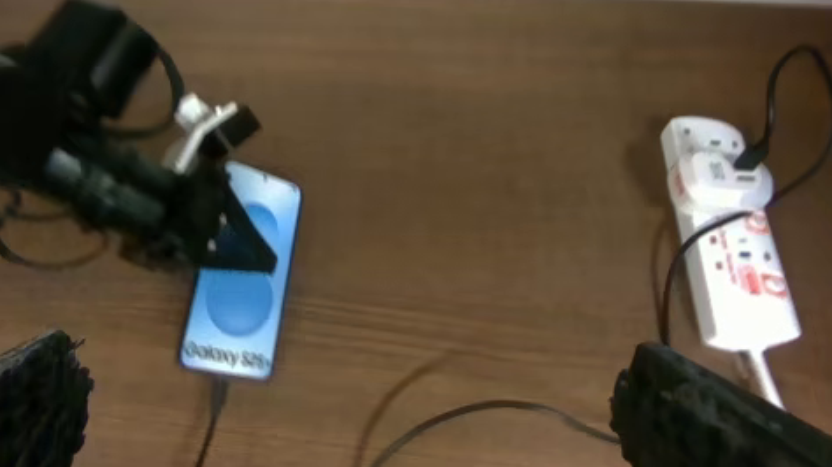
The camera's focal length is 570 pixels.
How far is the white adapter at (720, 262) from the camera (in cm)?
44.6
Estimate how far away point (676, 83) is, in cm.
58.3
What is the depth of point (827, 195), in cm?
50.9
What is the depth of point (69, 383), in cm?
9.1
